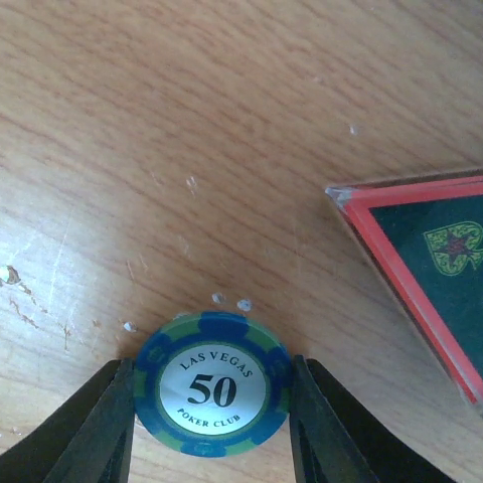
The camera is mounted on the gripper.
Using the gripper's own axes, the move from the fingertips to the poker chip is 0.1 cm right, 0.9 cm up and 0.6 cm back.
